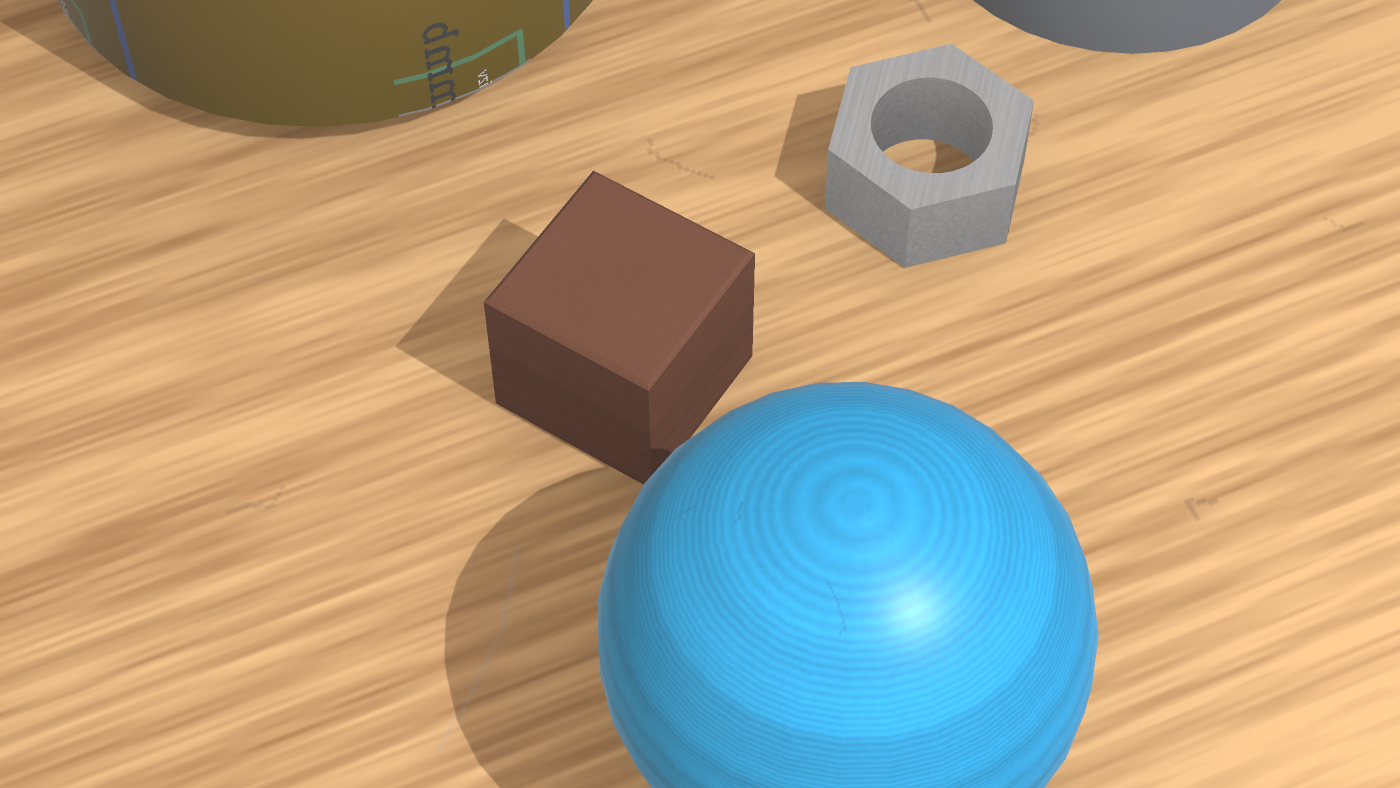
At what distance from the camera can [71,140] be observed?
14.98 inches

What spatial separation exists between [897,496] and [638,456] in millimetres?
67

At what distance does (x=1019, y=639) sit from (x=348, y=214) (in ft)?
0.44

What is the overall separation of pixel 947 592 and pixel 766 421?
1.16 inches

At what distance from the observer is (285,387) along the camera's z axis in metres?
0.36

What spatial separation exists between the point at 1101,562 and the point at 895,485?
0.223 feet

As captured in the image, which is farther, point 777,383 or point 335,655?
point 777,383

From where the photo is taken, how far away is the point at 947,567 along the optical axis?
0.28m

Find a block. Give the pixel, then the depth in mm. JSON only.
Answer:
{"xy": [621, 326], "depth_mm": 333}

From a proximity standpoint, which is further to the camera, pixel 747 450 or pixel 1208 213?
pixel 1208 213

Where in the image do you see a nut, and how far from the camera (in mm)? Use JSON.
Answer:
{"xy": [929, 111], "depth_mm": 375}

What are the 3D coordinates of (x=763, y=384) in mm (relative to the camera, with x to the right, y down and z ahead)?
(8, -1, 358)

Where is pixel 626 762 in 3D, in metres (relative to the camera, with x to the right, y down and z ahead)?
(-0.009, 0.045, 0.328)

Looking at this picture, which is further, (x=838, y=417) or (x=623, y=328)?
(x=623, y=328)

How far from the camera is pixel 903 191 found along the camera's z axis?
0.36 meters

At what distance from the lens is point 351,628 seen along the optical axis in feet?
1.11

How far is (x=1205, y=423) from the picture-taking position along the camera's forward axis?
354 millimetres

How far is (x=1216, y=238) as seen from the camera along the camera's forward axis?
14.60 inches

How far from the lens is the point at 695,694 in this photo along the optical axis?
283 millimetres
